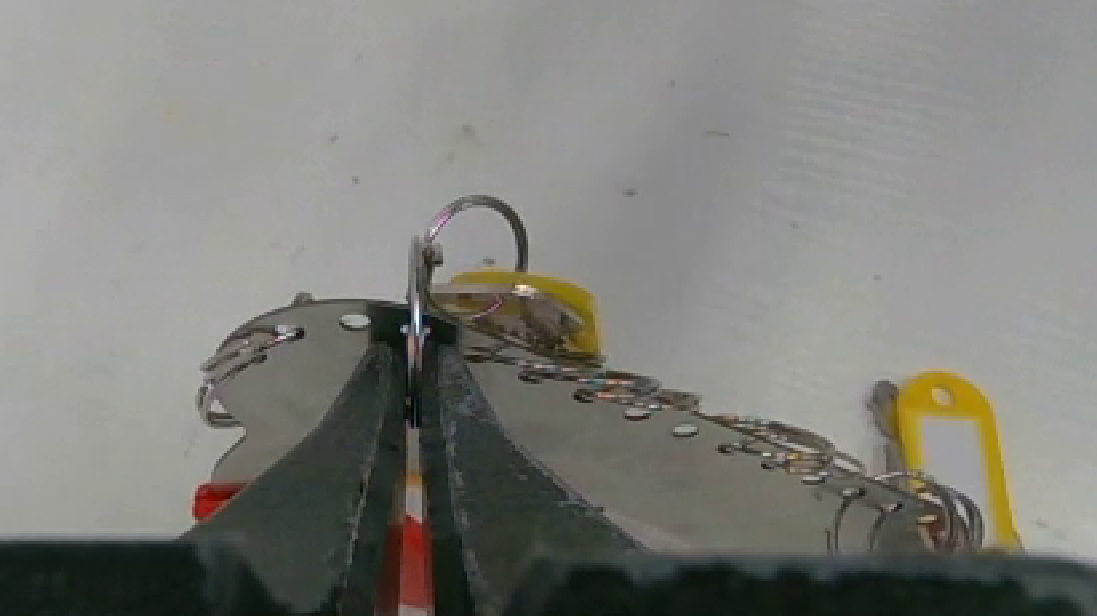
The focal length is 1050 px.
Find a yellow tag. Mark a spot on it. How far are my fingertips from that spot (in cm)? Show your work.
Where the fingertips would meet: pixel (420, 367), depth ≈ 14.9 cm
Yellow tag: pixel (948, 441), depth ≈ 24.2 cm
Ahead = object depth − fingertip depth = 24.2 − 14.9 = 9.3 cm
Right of the fingertips ≈ 12.3 cm
Down from the fingertips ≈ 2.9 cm
Distance = √(ahead² + right² + down²) = √(9.3² + 12.3² + 2.9²) = 15.7 cm
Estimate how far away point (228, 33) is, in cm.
33.8
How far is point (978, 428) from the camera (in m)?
0.242
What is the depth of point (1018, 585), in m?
0.033
